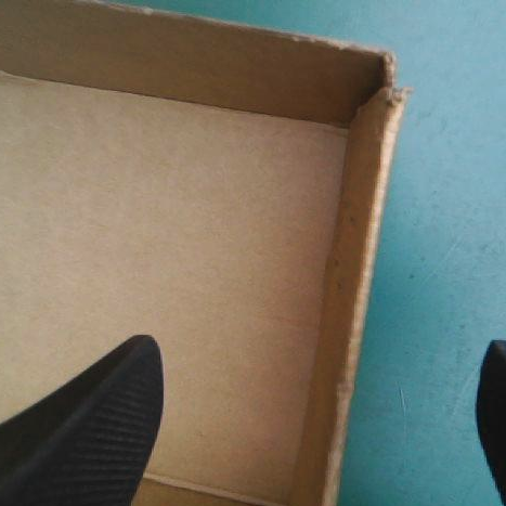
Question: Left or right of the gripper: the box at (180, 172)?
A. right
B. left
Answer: B. left

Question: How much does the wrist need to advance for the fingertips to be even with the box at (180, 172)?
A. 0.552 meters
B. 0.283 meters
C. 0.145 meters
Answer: C. 0.145 meters

